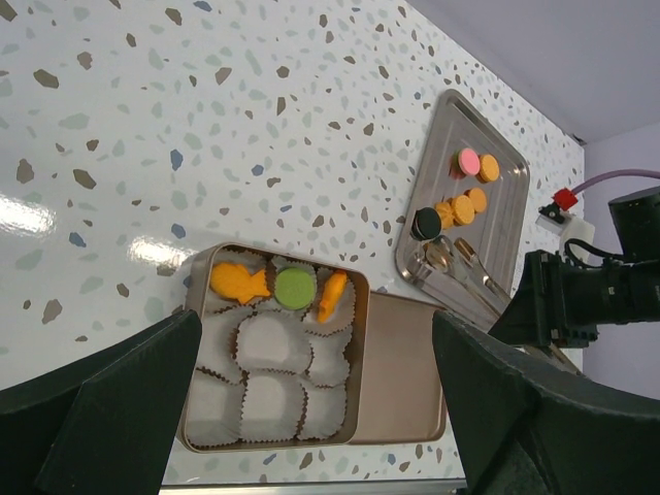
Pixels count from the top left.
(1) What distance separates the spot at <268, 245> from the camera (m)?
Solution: 0.452 meters
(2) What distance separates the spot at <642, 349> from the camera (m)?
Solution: 0.769 meters
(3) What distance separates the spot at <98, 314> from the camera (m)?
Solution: 0.351 meters
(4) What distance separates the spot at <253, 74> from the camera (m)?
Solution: 0.467 meters
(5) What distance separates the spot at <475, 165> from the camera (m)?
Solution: 0.663 meters
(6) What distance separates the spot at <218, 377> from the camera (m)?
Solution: 0.383 meters
